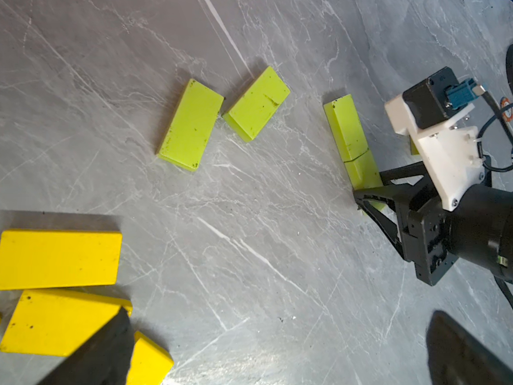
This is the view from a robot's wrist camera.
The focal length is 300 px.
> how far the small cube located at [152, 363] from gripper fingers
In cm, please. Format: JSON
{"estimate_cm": 15.3}
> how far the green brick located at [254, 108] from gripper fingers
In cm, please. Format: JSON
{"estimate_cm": 18.6}
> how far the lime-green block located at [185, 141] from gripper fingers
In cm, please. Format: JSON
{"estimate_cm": 15.9}
